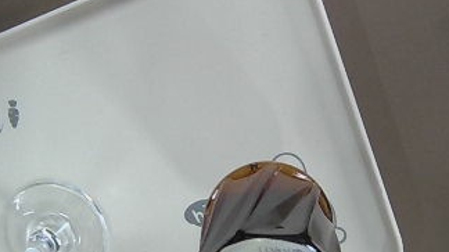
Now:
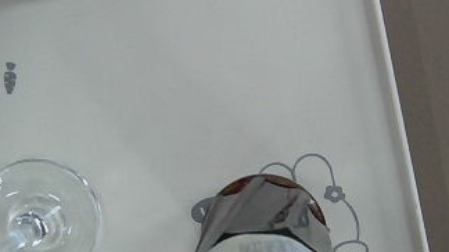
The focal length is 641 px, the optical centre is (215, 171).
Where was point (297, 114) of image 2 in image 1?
[267, 119]
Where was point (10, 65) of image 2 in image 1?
[12, 103]
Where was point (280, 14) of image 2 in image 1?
[241, 32]
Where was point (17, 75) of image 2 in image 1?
[19, 110]
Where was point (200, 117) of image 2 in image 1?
[181, 130]
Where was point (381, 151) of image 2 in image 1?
[346, 144]
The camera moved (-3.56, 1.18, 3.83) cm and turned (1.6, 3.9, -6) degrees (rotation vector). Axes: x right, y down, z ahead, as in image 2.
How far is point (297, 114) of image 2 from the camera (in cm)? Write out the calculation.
In image 1: (267, 119)
Lens distortion: small
With the camera's turn undone = (267, 119) rotated by (-1.6, -3.9, 6) degrees = (227, 141)
Parallax in x = 227 - 297 = -70 px
Pixels from centre = 227 - 215 = 12 px
Depth = (focal length * move right - pixels from centre * move ahead) / parallax = (641 * (-3.56) - 12 * 3.83) / (-70) = (-2281.96 - 45.96) / (-70) = -2327.92 / (-70) = 33.3 cm
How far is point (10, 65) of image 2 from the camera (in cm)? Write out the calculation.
In image 1: (12, 103)
Lens distortion: small
With the camera's turn undone = (12, 103) rotated by (-1.6, -3.9, 6) degrees = (-29, 96)
Parallax in x = -29 - 10 = -39 px
Pixels from centre = -29 - 215 = -244 px
Depth = (focal length * move right - pixels from centre * move ahead) / parallax = (641 * (-3.56) - (-244) * 3.83) / (-39) = (-2281.96 - (-934.52)) / (-39) = -1347.44 / (-39) = 34.5 cm
